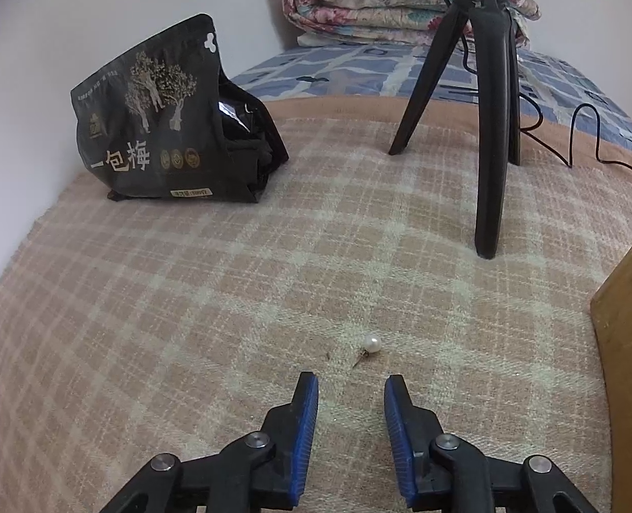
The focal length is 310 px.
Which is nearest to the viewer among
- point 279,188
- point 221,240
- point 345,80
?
point 221,240

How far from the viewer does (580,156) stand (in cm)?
23.4

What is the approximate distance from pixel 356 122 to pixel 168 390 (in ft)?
0.975

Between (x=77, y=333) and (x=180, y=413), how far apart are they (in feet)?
0.422

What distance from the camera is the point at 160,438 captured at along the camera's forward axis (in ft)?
0.407

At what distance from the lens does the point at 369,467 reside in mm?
103

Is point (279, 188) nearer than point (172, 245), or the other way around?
point (172, 245)

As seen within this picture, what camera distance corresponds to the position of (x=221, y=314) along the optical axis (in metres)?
0.171

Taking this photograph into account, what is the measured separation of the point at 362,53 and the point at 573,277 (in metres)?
0.743

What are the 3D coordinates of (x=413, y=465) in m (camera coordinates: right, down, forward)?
(0.023, 0.050, 0.060)

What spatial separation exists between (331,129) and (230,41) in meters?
0.657

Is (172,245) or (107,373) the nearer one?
(107,373)

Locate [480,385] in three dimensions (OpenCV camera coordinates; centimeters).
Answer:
(7.3, 5.6, 11.6)

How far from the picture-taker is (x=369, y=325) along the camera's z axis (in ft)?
0.488

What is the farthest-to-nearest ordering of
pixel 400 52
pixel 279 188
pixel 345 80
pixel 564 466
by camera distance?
pixel 400 52 > pixel 345 80 > pixel 279 188 > pixel 564 466

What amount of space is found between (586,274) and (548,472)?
15.8 cm

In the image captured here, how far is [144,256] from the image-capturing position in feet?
0.729

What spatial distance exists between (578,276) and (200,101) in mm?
272

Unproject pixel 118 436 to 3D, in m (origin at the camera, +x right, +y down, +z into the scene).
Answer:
(-0.113, 0.093, 0.127)

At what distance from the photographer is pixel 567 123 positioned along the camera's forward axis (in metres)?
0.325

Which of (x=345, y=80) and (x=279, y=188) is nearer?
(x=279, y=188)

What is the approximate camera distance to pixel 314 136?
0.989ft

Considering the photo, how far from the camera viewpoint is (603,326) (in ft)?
0.348
